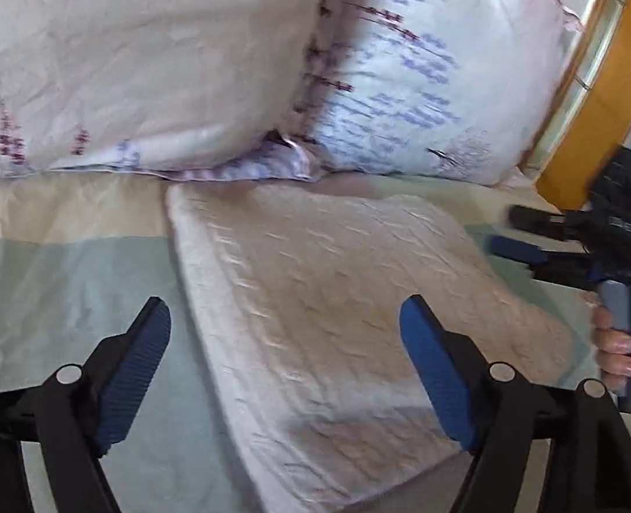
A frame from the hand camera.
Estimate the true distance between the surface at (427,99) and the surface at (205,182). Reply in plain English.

Straight line: 220 mm.

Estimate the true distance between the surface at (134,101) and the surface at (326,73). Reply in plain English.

Straight line: 177 mm.

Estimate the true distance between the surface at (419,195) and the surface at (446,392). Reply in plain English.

Straight line: 310 mm.

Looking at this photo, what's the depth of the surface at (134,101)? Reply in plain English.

173 mm or so.

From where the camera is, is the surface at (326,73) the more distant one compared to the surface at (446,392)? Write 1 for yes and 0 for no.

1

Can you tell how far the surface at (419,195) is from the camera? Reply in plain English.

365 mm.

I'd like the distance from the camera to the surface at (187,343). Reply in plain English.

Roughly 167 mm from the viewpoint.

